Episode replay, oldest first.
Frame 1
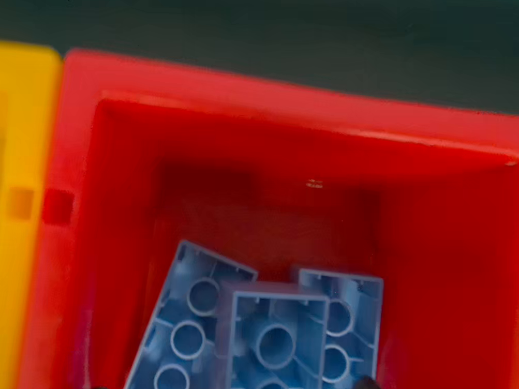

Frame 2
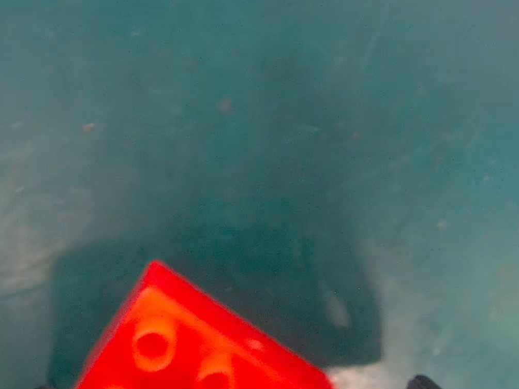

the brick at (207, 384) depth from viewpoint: 8.1 centimetres
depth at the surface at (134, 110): 8.2 centimetres
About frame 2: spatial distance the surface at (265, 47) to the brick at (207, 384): 7.7 centimetres
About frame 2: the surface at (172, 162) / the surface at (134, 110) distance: 1.5 centimetres
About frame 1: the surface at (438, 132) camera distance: 8.9 centimetres
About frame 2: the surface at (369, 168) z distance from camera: 9.7 centimetres
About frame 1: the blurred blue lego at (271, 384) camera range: 11.3 centimetres
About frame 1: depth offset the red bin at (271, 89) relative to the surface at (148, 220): -5.6 centimetres
